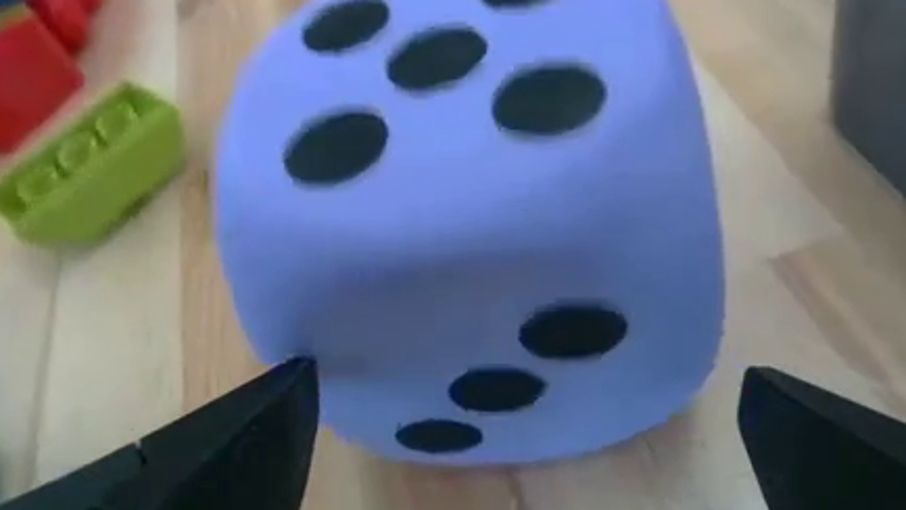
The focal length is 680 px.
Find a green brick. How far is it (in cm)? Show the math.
Pixel: (76, 189)
Endpoints: (16, 235), (176, 111)
Span in the image = sqrt((176 - 16)^2 + (235 - 111)^2) = 202 px
Physical span ≈ 6.2 cm
Distance from the camera = focal length * physical span / span in the image = 680 * 6.2 / 202 = 20.9 cm
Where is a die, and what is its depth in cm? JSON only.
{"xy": [470, 237], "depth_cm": 9.3}
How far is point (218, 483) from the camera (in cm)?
7.4
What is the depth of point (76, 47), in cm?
30.5
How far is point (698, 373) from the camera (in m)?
0.126
